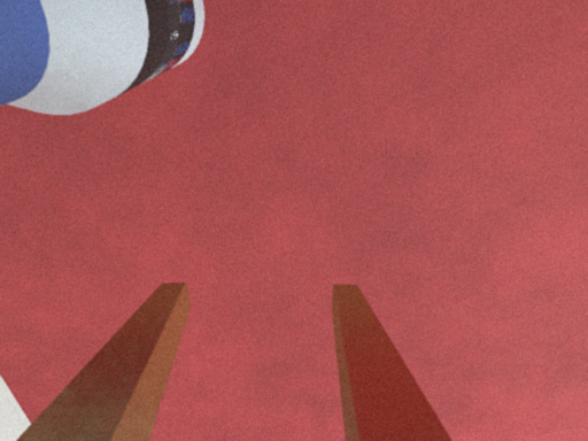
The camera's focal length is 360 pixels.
The straight-line distance between the spot at pixel (432, 387) and the bottle at pixel (90, 48) is 0.28 m.
The segment joining the spot at pixel (203, 195) and the spot at pixel (100, 30) has a length of 0.11 m.
Seen from the camera, the bottle at pixel (90, 48) lies at a depth of 0.07 m.
Seen from the camera, the spot at pixel (532, 229) lies at a depth of 0.19 m.
Along the camera's viewing axis, the spot at pixel (203, 195) is 0.18 m out.
Relative to the camera, the spot at pixel (196, 193) sits at a depth of 0.18 m.
